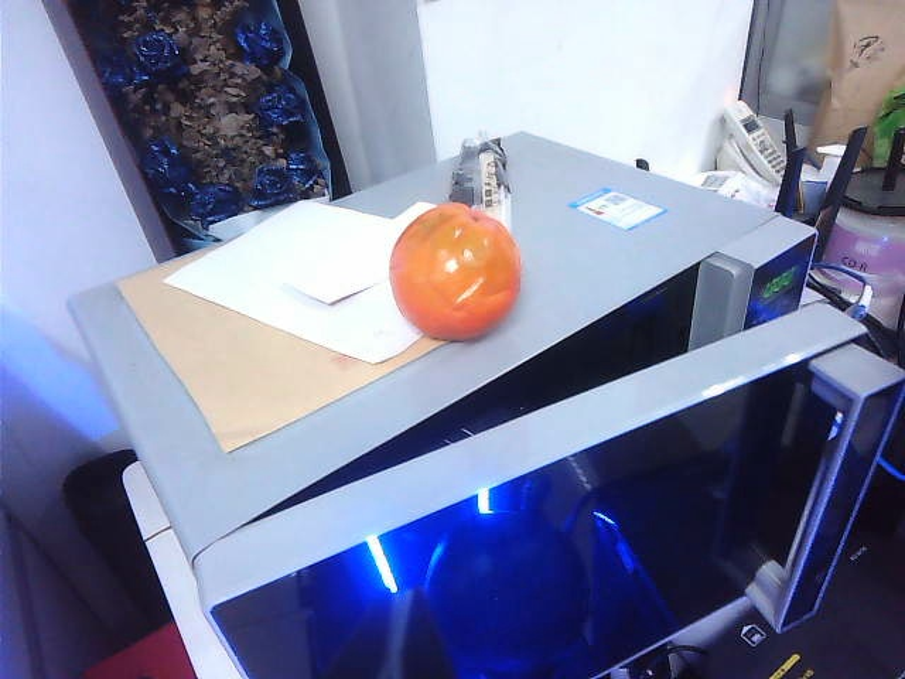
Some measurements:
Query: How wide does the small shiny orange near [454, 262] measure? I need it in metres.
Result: 0.073 m
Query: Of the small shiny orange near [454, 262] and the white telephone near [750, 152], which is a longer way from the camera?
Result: the white telephone
